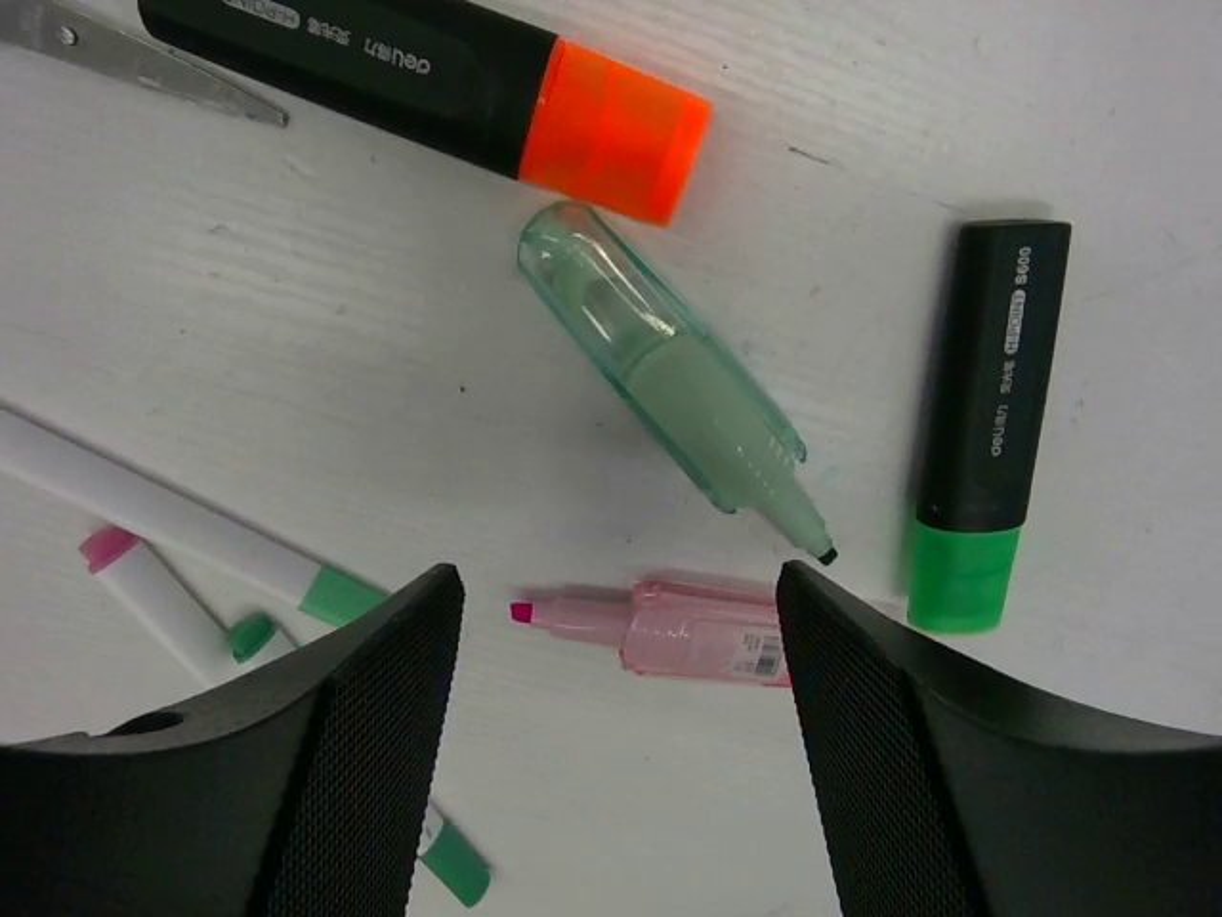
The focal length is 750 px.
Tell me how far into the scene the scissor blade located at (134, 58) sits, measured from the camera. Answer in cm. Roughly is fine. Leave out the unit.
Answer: 14
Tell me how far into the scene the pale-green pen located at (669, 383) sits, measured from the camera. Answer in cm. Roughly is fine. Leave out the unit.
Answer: 17
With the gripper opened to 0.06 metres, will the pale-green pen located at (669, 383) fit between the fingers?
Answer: yes
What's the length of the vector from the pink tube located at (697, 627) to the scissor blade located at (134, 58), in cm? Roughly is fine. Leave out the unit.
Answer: 18
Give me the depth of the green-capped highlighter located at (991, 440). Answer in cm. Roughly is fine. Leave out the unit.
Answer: 18
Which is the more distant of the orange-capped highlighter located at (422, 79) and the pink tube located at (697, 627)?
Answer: pink tube
